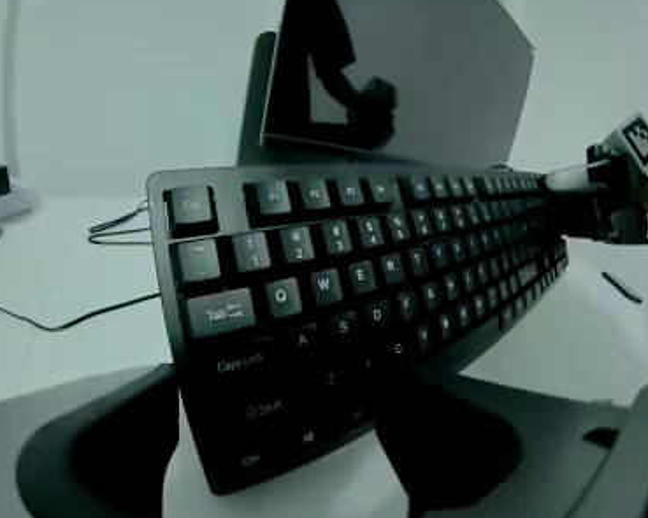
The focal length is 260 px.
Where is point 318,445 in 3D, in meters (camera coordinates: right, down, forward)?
(0.000, 0.082, 0.107)

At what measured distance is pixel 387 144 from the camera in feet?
1.204

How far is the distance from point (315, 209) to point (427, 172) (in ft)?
0.228

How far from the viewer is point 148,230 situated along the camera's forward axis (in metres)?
0.257

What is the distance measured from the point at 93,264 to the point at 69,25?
1.240 feet

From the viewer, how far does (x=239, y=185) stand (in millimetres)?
102

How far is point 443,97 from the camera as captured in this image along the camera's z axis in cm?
37.8

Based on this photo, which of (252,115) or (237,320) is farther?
(252,115)

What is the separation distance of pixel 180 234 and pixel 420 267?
11.0cm

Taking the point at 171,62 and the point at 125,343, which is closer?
the point at 125,343

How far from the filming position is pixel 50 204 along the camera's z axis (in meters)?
0.236

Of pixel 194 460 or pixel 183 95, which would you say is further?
pixel 183 95

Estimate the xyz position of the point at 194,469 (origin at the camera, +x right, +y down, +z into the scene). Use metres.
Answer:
(-0.057, 0.103, 0.100)

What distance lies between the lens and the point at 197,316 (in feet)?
0.301

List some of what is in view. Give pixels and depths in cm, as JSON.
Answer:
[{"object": "monitor", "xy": [396, 46], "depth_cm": 28.9}, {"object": "keyboard", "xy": [362, 273], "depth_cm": 11.9}]

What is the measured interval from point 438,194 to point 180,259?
0.129m

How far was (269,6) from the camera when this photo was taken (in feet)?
0.978

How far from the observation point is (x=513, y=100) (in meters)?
0.492
